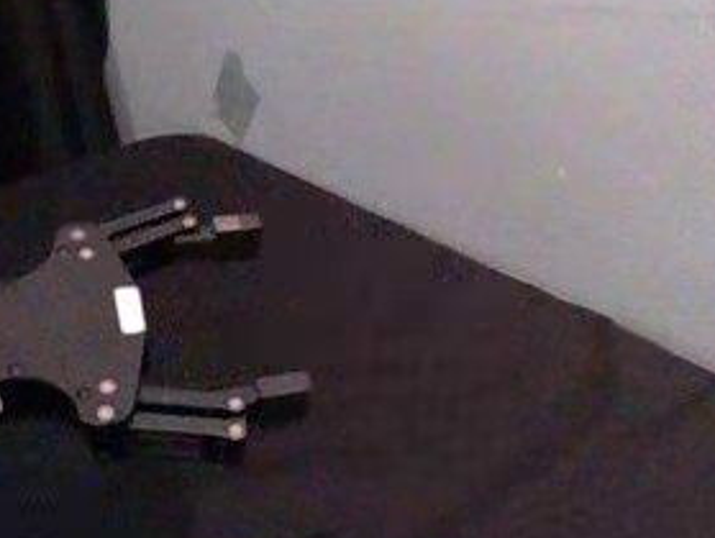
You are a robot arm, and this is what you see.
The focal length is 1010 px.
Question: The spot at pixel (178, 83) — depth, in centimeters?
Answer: 87.0

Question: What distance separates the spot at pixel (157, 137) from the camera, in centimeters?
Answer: 93.1

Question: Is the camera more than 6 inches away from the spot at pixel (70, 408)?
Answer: yes

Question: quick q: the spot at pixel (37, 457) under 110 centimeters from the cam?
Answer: yes

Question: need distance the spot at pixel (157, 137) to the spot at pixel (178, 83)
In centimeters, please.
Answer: 7.8

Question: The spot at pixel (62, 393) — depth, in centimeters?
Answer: 32.6

